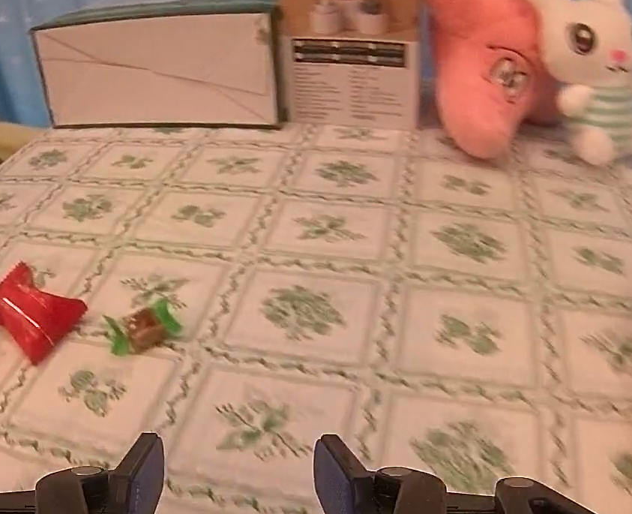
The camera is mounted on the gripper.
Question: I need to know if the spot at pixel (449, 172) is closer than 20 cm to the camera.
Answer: no

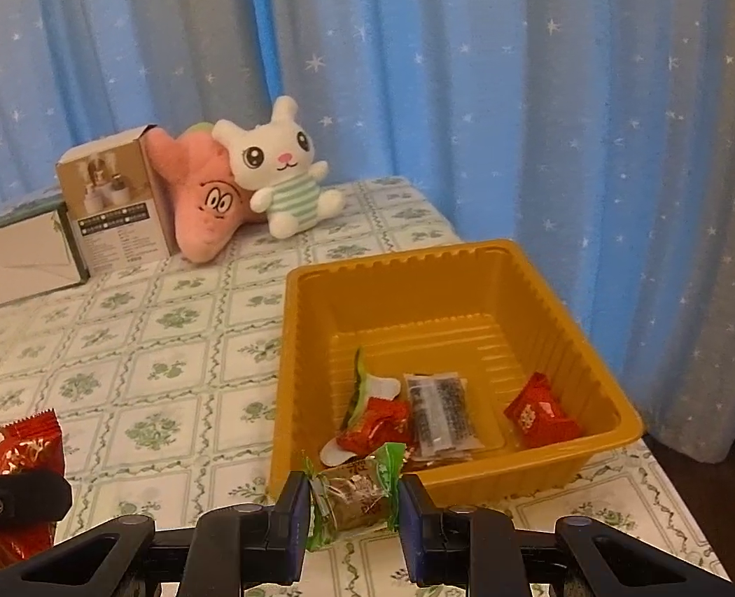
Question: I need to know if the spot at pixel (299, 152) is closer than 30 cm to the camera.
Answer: no

